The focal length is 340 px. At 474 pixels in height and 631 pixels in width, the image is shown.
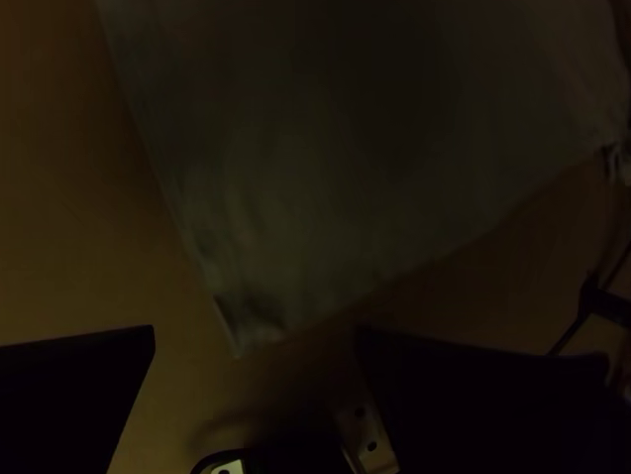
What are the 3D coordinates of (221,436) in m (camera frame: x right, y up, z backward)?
(-0.053, -0.122, -0.177)

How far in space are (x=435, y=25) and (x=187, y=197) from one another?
18.7 centimetres

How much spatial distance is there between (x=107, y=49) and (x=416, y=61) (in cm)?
17.1

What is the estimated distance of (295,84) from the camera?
0.160 m

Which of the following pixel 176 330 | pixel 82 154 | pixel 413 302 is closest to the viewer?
pixel 82 154

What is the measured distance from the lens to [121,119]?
0.446 feet

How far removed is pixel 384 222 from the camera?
0.616ft

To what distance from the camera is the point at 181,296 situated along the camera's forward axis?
158mm

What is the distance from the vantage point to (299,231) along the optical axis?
0.173 metres

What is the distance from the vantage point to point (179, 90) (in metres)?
0.143

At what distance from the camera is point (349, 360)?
0.195m

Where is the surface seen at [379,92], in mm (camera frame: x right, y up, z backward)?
(38, 79, -176)

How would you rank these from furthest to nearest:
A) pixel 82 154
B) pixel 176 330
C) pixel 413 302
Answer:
pixel 413 302
pixel 176 330
pixel 82 154

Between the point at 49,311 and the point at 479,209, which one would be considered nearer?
the point at 49,311

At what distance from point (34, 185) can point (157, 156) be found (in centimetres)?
6.7

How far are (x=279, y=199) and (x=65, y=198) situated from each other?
0.107 metres

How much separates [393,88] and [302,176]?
0.075 m

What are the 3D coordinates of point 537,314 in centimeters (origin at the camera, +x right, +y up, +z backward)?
(20.4, -6.6, -25.7)

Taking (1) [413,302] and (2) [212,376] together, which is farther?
(1) [413,302]

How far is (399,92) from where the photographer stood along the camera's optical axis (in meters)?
0.180

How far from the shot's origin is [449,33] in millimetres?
187

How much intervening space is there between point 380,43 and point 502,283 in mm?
185
